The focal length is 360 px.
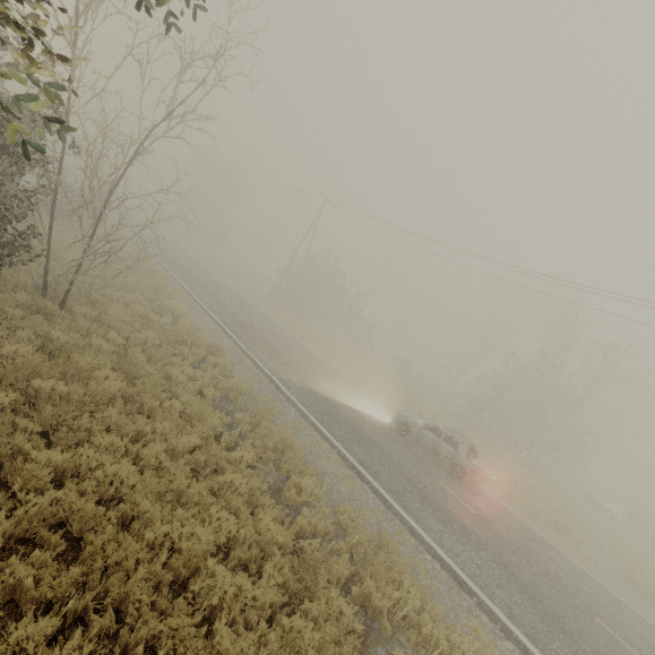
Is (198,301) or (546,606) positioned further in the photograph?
(198,301)

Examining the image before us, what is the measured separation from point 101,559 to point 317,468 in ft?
20.0

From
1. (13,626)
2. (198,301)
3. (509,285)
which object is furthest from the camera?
(509,285)

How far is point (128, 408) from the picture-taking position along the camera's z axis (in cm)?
801

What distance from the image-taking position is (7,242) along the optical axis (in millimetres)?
9471

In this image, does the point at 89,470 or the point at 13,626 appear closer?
the point at 13,626

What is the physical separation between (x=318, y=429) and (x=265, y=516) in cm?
561

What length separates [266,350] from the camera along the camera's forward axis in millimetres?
17627

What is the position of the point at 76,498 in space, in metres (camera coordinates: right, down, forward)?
(-3.52, 2.40, 4.93)

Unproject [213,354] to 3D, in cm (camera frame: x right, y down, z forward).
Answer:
(-413, 100, 1295)

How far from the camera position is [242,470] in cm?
780

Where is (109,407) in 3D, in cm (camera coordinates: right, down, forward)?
(-441, 163, 718)

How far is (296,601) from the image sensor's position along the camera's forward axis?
18.1ft

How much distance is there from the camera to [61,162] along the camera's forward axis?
9.24 m

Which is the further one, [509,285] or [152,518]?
[509,285]

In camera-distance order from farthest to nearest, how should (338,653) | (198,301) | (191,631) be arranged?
(198,301) > (338,653) > (191,631)

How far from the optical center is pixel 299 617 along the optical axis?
195 inches

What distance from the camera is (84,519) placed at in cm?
476

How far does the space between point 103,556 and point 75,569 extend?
1.20ft

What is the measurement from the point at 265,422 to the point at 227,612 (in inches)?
212

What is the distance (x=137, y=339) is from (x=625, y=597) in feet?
57.9

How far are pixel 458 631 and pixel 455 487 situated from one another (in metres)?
6.71
